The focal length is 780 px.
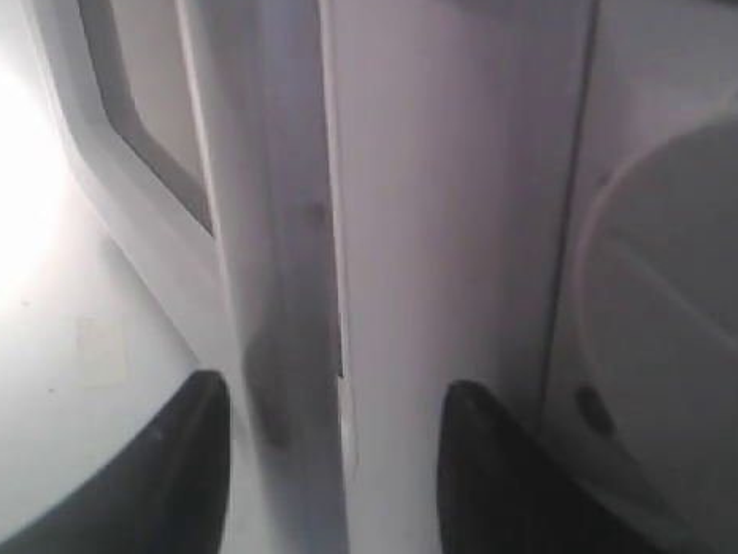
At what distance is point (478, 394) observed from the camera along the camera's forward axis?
11.1cm

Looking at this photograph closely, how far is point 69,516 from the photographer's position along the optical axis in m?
0.08

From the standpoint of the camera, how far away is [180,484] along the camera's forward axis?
87 millimetres

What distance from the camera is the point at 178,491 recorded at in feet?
0.28

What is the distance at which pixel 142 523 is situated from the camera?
77 mm

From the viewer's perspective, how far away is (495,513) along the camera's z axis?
3.56 inches

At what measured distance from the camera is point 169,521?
0.08 metres

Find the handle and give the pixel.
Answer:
(276, 246)

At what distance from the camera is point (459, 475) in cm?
10.5
